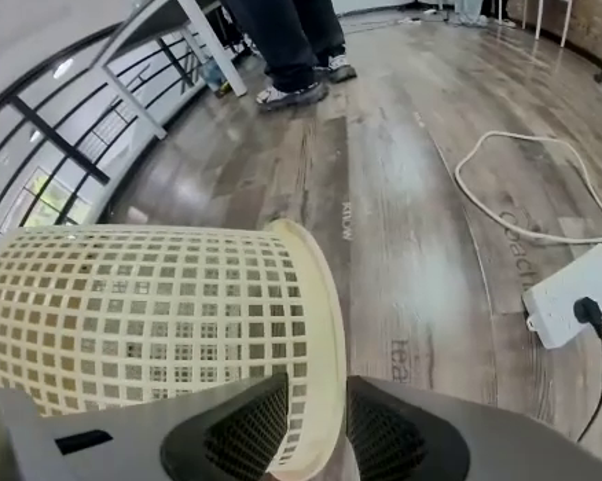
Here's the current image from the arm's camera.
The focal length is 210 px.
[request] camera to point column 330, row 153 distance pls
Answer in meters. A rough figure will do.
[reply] That's 0.50 meters.
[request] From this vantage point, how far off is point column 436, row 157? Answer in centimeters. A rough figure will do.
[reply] It's 39 centimeters away.
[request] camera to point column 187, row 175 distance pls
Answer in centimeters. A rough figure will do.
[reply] Its depth is about 75 centimeters.
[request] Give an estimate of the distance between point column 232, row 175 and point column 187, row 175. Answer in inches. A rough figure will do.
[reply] I'd say 11 inches.
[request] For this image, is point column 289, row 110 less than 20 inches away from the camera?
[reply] no
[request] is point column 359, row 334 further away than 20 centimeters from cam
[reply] yes
